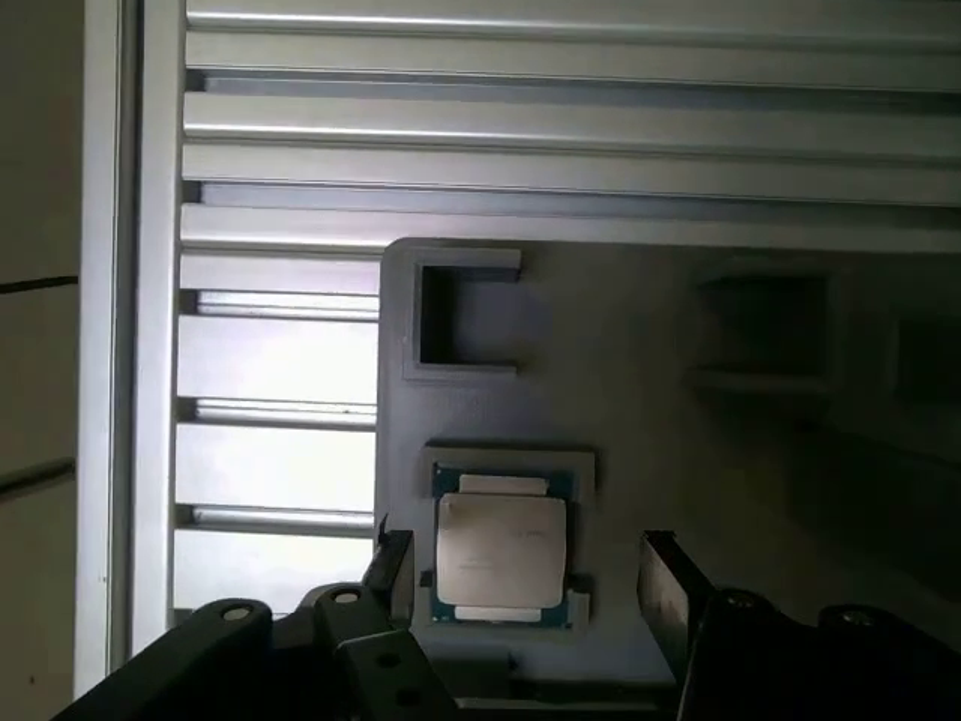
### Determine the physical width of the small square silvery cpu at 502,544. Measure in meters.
0.042 meters.

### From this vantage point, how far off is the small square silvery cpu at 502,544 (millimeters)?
194 millimeters.

